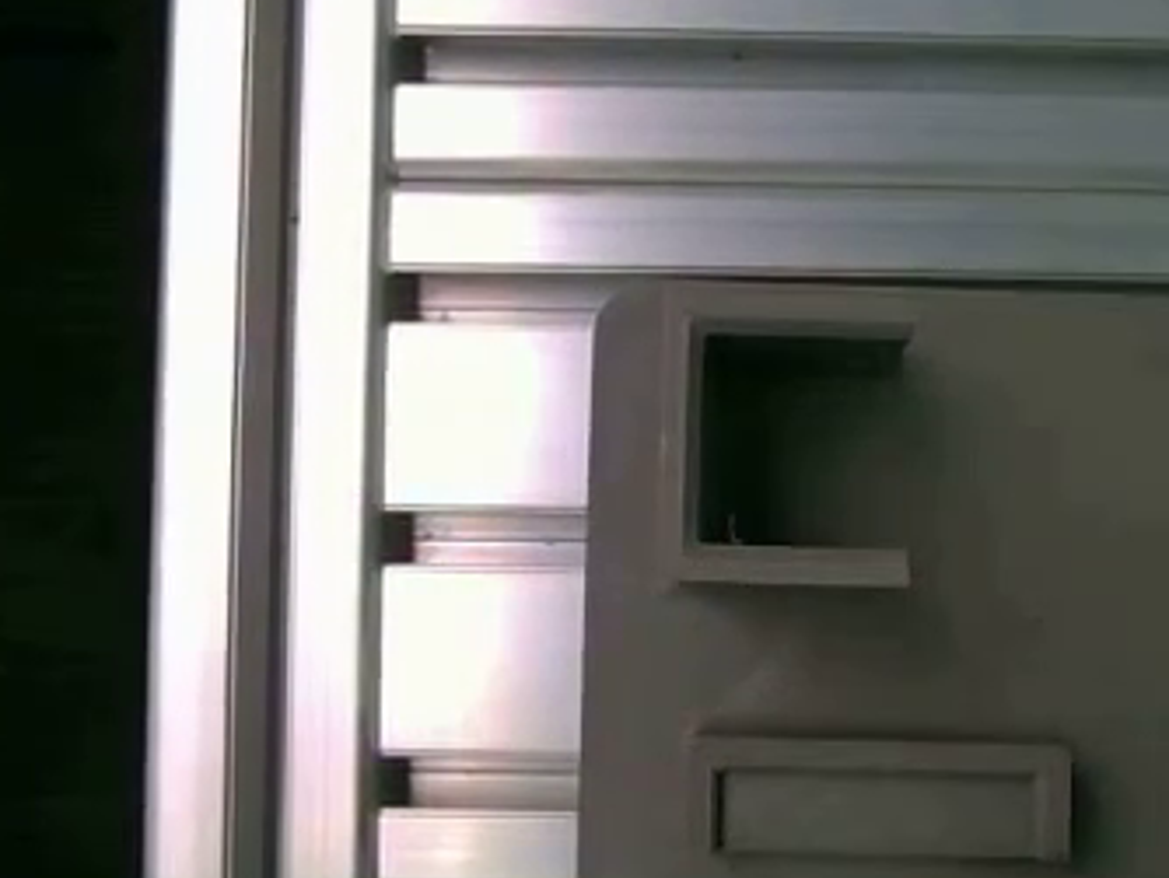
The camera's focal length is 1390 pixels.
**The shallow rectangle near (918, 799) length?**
5.5 cm

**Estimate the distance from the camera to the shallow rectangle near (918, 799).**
21.2 cm

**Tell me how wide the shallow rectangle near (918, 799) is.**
1.8 cm

